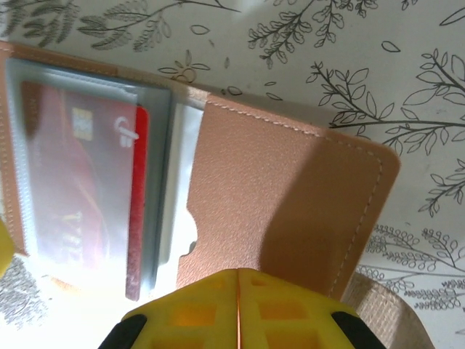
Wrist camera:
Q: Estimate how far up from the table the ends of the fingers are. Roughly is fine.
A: I'd estimate 27mm.
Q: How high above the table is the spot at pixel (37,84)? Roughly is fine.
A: Its height is 17mm.
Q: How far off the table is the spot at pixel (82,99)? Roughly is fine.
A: It's 18mm up.
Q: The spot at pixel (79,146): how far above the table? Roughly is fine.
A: It's 18mm up.
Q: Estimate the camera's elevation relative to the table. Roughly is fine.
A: It's 101mm up.
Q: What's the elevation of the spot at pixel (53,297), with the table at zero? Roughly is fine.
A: Its height is 0mm.
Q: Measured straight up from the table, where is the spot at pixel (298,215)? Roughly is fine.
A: It's 17mm up.
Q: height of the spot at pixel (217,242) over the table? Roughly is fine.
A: Its height is 16mm.
